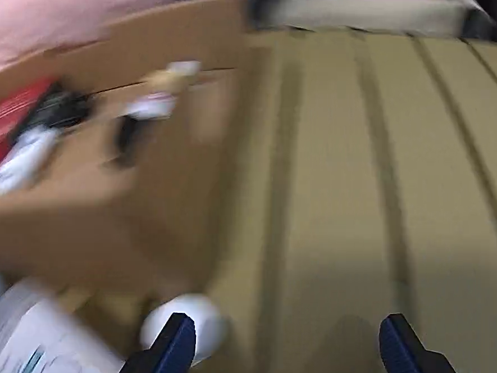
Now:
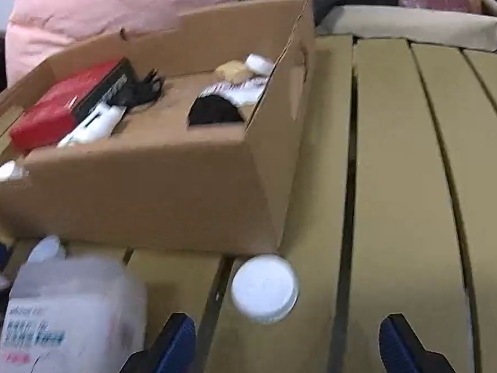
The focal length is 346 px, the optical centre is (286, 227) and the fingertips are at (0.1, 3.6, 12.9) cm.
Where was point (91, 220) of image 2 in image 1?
[22, 259]
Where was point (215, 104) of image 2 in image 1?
[140, 122]
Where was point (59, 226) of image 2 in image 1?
out of view
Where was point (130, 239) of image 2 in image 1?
[58, 276]
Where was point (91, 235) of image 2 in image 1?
[25, 272]
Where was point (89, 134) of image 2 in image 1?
[22, 161]
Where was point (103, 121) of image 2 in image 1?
[36, 145]
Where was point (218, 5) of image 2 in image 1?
[145, 11]
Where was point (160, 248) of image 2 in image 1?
[85, 283]
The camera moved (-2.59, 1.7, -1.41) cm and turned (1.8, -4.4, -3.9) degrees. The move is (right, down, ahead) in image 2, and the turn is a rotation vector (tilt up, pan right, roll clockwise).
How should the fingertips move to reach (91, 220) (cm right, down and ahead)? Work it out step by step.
Same point in image 1: (22, 259)
Lens distortion: too large to triangulate
Depth ~ 15.8 cm
Right of the camera ~ -10.0 cm
Down from the camera ~ -0.3 cm
From the fingertips = (right, down, depth) - fingertips = (-10.0, -0.3, 15.8) - (0.1, 3.6, 12.9) = (-10.1, -3.9, 2.9) cm
Would closing now pinch that exact spot? no
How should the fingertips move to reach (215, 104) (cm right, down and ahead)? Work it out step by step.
Same point in image 1: (140, 122)
Lens distortion: too large to triangulate
Depth ~ 20.0 cm
Right of the camera ~ -4.4 cm
Down from the camera ~ -7.5 cm
From the fingertips = (right, down, depth) - fingertips = (-4.4, -7.5, 20.0) - (0.1, 3.6, 12.9) = (-4.5, -11.1, 7.1) cm
Would closing now pinch that exact spot? no
